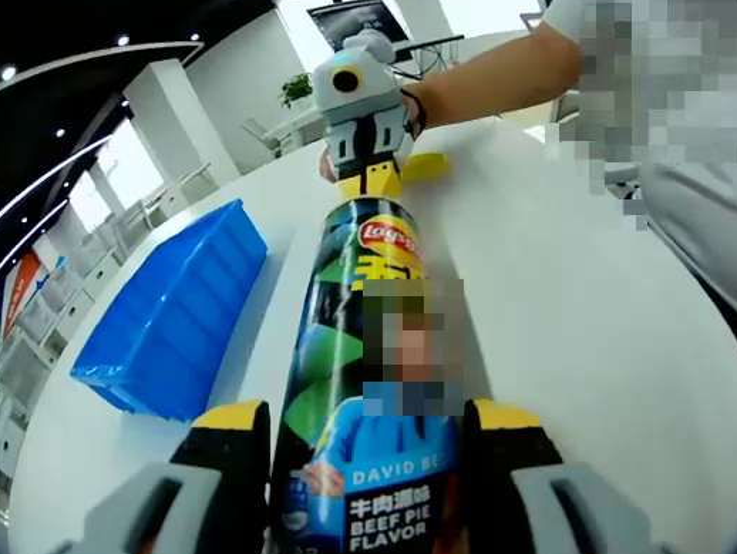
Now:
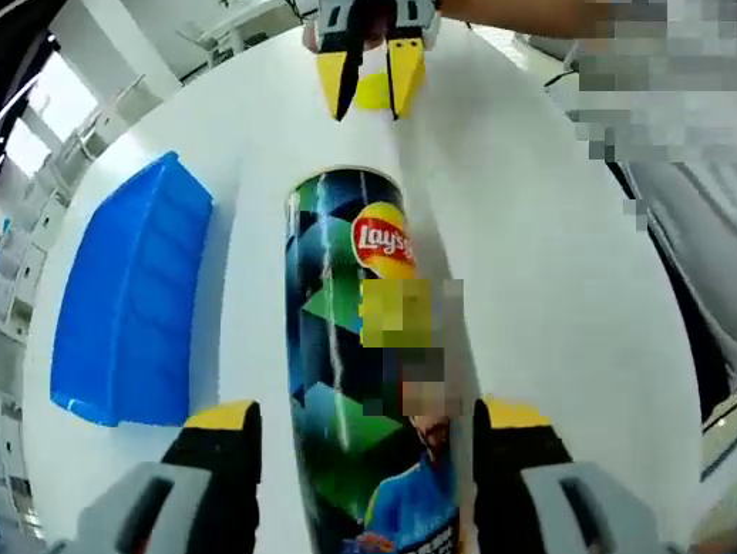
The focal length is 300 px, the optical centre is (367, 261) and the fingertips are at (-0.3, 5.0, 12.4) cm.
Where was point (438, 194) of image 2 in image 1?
[454, 233]
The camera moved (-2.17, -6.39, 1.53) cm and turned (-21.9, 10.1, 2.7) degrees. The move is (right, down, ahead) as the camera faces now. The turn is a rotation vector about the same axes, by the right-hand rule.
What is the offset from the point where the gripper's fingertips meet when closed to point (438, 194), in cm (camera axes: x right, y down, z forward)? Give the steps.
Same point in image 1: (454, 233)
Lens distortion: small
Without the rotation = (454, 233) rotated by (21.9, -10.1, -2.7) degrees = (401, 107)
Parallax in y = 107 − 194 = -87 px
Pixels from centre = 107 − 261 = -154 px
Depth = (focal length × move down − pixels from centre × move ahead) ÷ parallax = (300 × (-6.39) − (-154) × 1.53) ÷ (-87) = (-1917 − (-235.62)) ÷ (-87) = -1681.38 ÷ (-87) = 19.3 cm
Right of the camera ≈ 4.8 cm
Down from the camera ≈ -4.5 cm
From the fingertips = (right, down, depth) − fingertips = (4.8, -4.5, 19.3) − (-0.3, 5.0, 12.4) = (5.1, -9.5, 6.9) cm
Between the fingers? no
